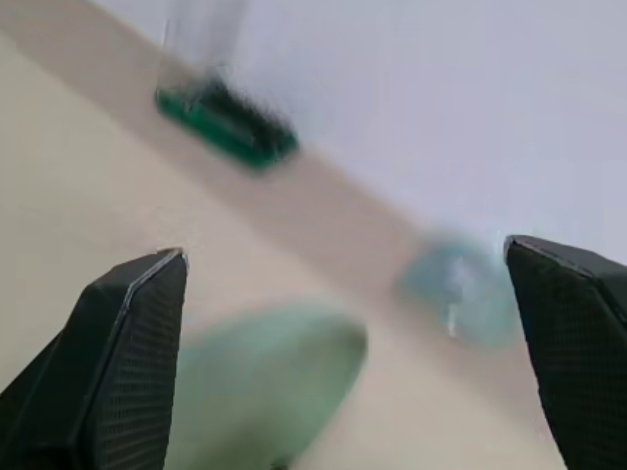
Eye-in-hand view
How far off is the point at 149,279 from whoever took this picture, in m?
The point at 149,279 sits about 0.080 m away.
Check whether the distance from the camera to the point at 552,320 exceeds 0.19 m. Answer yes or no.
no
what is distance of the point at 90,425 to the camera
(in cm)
5.8 cm or so.
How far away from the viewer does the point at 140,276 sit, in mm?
About 79 mm.
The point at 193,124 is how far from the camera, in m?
Roughly 0.691 m.
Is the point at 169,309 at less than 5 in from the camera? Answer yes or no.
yes
